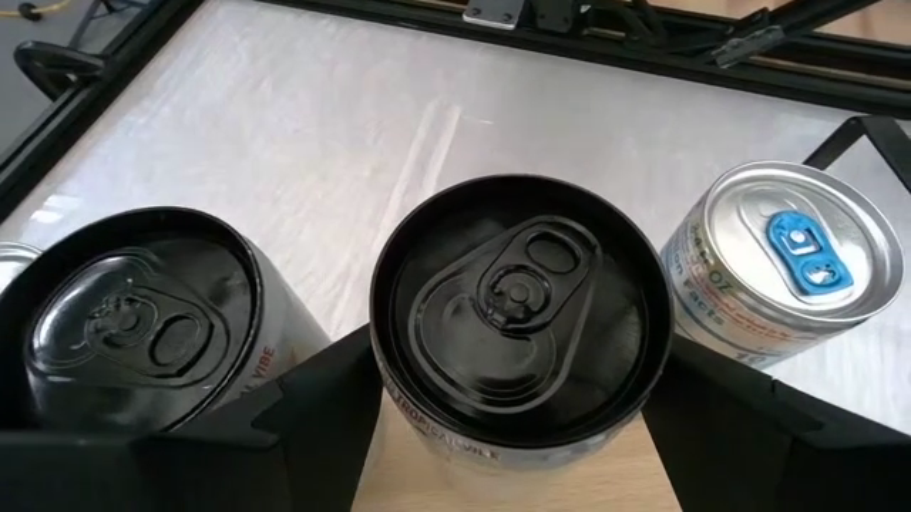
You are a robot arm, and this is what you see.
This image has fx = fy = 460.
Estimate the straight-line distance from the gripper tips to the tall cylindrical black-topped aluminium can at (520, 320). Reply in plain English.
Measured from the fingertips, the tall cylindrical black-topped aluminium can at (520, 320) is 2.5 cm away.
